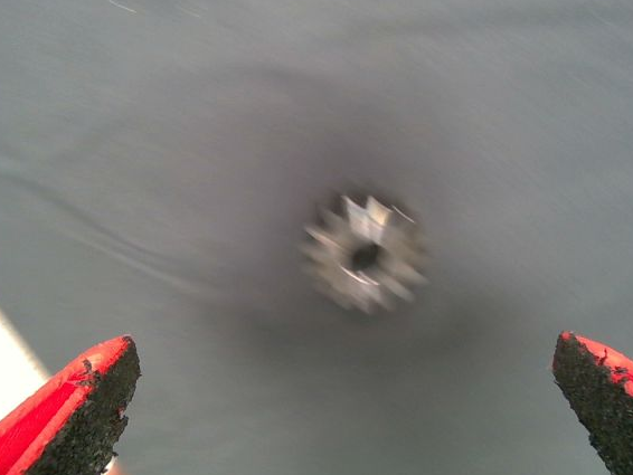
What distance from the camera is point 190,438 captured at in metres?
0.224

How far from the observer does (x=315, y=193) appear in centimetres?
16.4

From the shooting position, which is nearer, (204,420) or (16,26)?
(16,26)

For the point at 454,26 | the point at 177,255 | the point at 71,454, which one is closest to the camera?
the point at 71,454

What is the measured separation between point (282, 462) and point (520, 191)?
0.180 meters

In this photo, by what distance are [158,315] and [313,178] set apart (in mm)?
95

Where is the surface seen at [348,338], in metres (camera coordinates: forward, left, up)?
(0.190, -0.014, -0.044)

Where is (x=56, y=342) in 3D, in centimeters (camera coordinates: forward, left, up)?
(20.3, 12.6, -5.1)

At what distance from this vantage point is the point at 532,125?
152mm

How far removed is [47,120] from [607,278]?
0.749 feet

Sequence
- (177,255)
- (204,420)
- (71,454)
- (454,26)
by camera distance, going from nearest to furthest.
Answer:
(71,454), (454,26), (177,255), (204,420)

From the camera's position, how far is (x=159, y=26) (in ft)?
0.476

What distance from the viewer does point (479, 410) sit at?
20.4 cm

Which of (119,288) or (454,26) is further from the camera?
(119,288)

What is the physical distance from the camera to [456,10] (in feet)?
0.457

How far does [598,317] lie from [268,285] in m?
0.140

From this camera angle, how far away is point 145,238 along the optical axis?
0.174 m

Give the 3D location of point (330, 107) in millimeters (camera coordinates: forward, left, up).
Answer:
(152, -5, 45)

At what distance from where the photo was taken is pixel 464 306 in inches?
7.15

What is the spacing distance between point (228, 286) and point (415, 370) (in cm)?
9.2

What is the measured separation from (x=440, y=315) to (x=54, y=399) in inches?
5.87

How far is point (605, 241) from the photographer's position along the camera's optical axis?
0.551 ft
